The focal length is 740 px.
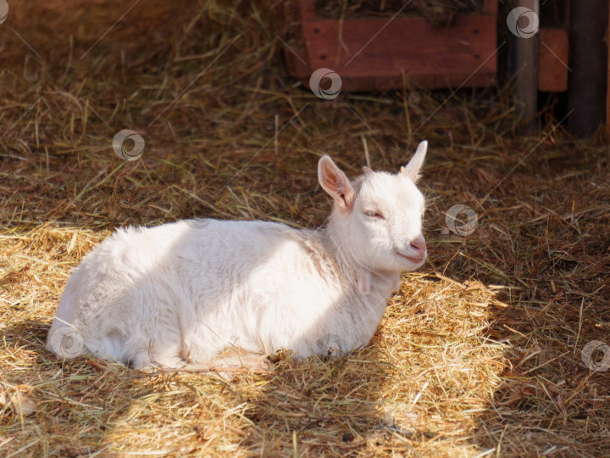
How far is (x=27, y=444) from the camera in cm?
295

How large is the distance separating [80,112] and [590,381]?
4.49 meters

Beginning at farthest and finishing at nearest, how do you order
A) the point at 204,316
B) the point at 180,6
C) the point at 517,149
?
the point at 180,6 → the point at 517,149 → the point at 204,316

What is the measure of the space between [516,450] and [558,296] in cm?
144

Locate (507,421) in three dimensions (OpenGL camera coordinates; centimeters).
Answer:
(87, -83, -319)

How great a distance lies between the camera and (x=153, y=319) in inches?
141

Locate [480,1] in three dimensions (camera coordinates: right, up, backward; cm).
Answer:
(147, 190, -616)

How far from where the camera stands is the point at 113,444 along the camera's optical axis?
2957 millimetres

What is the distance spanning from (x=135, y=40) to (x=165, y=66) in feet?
1.75

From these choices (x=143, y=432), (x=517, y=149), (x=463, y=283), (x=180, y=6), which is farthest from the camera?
(x=180, y=6)

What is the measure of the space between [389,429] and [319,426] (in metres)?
0.29

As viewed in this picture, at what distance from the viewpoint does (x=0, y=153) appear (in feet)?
18.6

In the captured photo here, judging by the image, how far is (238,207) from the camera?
201 inches

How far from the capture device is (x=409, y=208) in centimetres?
369

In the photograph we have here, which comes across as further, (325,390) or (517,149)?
(517,149)

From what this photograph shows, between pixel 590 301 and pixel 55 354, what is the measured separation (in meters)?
2.85

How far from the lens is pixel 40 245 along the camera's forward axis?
15.5ft

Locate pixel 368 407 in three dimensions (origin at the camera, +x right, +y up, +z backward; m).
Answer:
(0.28, -0.78, -3.25)

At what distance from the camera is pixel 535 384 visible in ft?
11.3

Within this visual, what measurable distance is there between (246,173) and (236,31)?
2.06m

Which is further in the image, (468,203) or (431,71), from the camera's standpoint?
(431,71)

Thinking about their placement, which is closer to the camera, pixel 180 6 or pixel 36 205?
pixel 36 205

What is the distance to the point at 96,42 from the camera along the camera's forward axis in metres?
7.16
